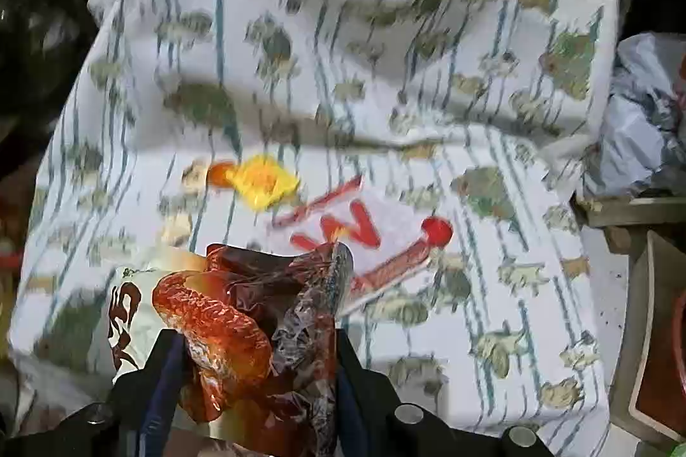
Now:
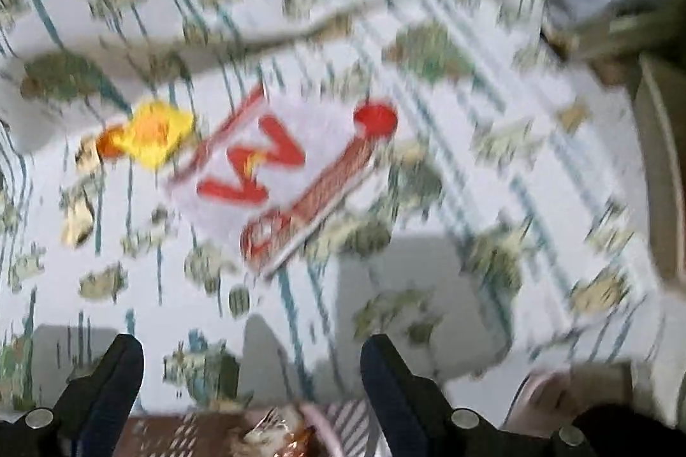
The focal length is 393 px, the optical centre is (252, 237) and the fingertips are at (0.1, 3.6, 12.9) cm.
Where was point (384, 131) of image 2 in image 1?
[440, 241]
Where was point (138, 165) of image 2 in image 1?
[241, 201]
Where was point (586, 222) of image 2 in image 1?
[564, 342]
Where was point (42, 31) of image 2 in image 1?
[212, 63]
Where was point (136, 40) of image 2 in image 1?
[280, 104]
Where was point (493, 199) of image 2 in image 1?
[503, 310]
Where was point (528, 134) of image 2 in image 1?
[539, 273]
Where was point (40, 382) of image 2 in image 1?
[98, 351]
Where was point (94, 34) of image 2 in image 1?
[251, 86]
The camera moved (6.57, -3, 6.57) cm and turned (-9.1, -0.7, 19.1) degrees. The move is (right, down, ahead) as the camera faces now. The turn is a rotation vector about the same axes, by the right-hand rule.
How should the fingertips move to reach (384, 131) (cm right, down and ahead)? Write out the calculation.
Match in image 1: (440, 241)
Lens distortion: too large to triangulate
Depth ~ 23.9 cm
Right of the camera ~ 8.6 cm
Down from the camera ~ -6.9 cm
From the fingertips = (right, down, depth) - fingertips = (8.6, -6.9, 23.9) - (0.1, 3.6, 12.9) = (8.5, -10.5, 11.0) cm
Would the fingertips close on that exact spot? no
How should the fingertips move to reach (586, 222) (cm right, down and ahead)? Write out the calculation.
Match in image 1: (564, 342)
Lens distortion: too large to triangulate
Depth ~ 16.9 cm
Right of the camera ~ 19.8 cm
Down from the camera ~ -0.9 cm
From the fingertips = (right, down, depth) - fingertips = (19.8, -0.9, 16.9) - (0.1, 3.6, 12.9) = (19.7, -4.5, 4.0) cm
Would the fingertips close on that exact spot? no
